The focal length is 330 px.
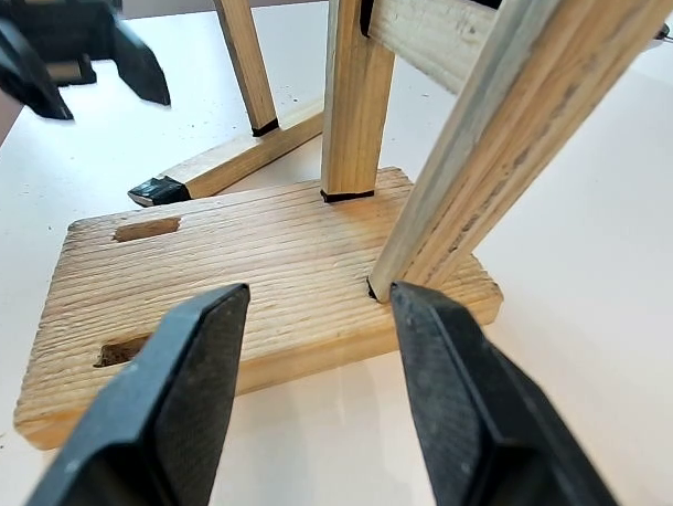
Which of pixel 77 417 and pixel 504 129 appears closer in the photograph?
pixel 504 129

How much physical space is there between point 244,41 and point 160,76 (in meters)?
0.087

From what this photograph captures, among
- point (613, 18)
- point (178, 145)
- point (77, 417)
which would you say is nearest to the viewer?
point (613, 18)

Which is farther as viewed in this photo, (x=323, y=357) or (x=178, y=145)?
(x=178, y=145)

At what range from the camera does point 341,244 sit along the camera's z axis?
0.199 metres

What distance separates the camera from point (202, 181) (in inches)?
10.47

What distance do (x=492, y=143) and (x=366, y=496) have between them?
139 millimetres

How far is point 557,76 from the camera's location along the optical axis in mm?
85

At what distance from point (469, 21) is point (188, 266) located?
168mm

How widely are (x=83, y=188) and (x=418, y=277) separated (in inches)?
11.61

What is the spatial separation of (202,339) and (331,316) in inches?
3.90

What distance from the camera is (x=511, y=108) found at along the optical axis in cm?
9.0

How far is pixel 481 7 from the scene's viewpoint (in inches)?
4.17

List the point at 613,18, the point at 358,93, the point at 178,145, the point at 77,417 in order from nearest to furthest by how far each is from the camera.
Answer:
1. the point at 613,18
2. the point at 77,417
3. the point at 358,93
4. the point at 178,145

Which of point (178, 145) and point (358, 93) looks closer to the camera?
point (358, 93)

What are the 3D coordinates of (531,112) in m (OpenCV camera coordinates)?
(0.051, -0.037, 0.091)

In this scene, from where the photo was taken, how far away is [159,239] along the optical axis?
20.3cm

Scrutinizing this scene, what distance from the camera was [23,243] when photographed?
0.240m

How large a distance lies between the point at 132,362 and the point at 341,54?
0.173 metres

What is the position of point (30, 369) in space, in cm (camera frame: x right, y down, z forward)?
(-13.7, 5.2, 14.5)

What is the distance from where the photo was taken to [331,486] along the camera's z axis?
135mm

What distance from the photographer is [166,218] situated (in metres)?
0.217

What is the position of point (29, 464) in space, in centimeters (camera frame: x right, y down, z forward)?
(-13.7, 9.4, 14.0)
